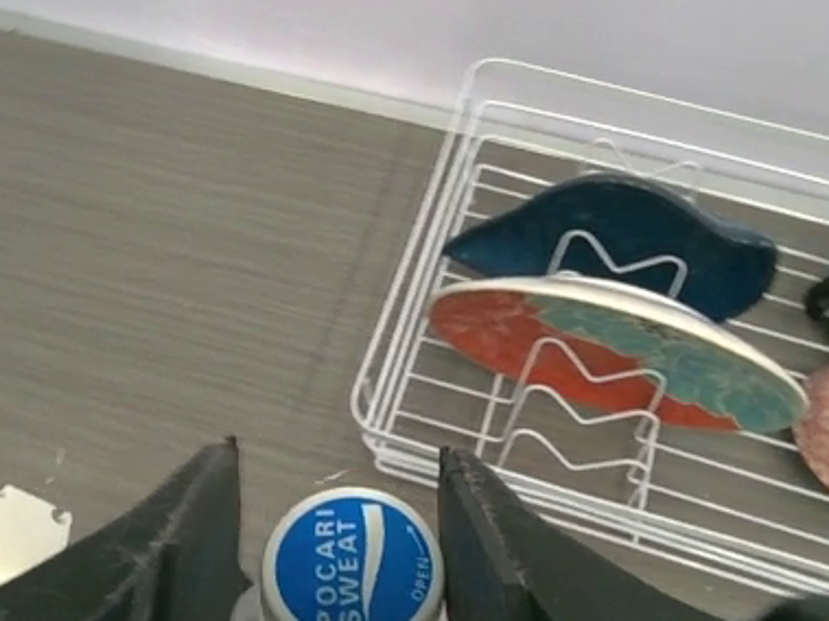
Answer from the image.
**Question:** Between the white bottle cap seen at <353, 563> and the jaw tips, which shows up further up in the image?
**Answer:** the jaw tips

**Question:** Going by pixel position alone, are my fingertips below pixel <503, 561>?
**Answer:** no

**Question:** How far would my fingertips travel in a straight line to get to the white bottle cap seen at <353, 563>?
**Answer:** approx 2.3 cm

